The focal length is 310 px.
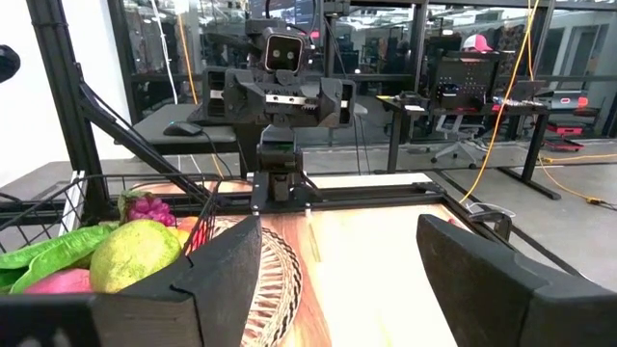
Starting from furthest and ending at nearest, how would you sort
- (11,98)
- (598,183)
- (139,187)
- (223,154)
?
1. (598,183)
2. (11,98)
3. (223,154)
4. (139,187)

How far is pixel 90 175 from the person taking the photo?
55.2 cm

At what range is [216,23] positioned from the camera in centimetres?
328.6

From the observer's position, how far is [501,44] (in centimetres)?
352.1

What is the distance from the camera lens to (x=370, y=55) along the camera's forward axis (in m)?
3.510

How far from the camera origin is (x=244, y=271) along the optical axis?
0.085 m

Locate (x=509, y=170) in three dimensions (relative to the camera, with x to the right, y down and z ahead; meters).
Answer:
(1.981, -0.030, 3.150)

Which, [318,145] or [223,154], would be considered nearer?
[223,154]

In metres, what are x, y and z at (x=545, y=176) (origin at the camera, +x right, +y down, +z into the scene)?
(2.273, 0.037, 3.048)

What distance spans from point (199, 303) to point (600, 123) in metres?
5.457

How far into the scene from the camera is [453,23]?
3.446m

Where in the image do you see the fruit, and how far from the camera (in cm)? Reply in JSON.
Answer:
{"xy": [140, 253], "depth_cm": 28.7}

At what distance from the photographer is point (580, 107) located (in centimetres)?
236.1

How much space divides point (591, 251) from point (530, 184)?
3.332 feet

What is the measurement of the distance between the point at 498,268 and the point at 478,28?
4185mm

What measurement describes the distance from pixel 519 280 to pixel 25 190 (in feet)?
11.178

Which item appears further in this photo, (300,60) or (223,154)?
(223,154)

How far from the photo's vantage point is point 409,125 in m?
3.541
